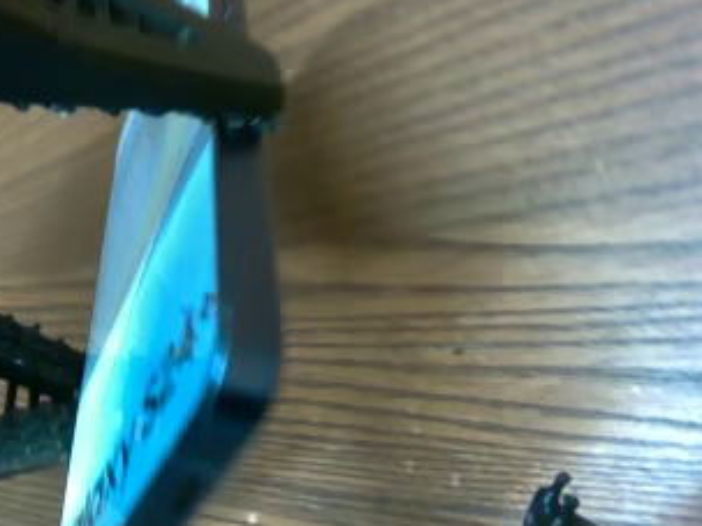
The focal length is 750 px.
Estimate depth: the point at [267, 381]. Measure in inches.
3.0in from the camera.
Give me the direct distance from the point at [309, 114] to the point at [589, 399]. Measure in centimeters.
They're about 12.4cm apart.
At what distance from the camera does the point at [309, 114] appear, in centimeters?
25.5cm.
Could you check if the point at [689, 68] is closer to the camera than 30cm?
Yes
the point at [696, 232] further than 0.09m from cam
Yes
